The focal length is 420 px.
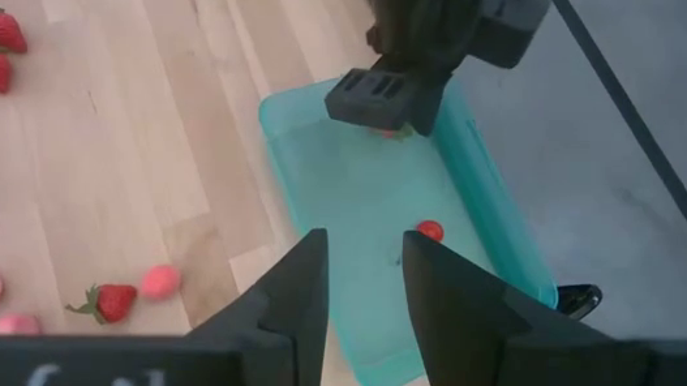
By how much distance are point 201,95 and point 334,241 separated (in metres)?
0.196

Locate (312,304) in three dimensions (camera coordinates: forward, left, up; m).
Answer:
(0.078, 0.006, -0.020)

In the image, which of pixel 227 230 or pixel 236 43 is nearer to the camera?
pixel 227 230

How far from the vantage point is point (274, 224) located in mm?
396

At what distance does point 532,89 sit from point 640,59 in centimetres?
54.5

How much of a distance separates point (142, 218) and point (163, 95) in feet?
0.406

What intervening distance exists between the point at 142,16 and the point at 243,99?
14.0cm

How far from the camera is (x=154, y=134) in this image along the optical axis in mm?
394

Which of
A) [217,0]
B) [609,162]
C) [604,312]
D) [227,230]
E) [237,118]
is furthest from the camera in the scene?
[609,162]

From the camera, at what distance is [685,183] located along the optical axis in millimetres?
1631

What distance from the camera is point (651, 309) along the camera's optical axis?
1446 mm

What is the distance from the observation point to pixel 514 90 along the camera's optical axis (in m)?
1.594

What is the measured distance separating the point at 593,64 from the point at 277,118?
1.730 m

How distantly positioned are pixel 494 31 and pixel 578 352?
0.273m

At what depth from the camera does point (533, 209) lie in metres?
1.462

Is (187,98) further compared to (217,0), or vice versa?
(217,0)

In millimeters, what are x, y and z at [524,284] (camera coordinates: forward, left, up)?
(396, -164, -84)

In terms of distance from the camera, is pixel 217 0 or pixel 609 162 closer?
pixel 217 0

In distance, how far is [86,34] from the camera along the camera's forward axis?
0.406 m

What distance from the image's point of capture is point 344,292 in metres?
0.393

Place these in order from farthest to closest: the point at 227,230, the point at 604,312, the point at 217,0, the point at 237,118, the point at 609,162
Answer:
1. the point at 609,162
2. the point at 604,312
3. the point at 217,0
4. the point at 237,118
5. the point at 227,230

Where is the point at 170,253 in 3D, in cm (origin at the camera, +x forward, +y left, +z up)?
(36.8, 15.4, -5.4)

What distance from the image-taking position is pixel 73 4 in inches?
16.21
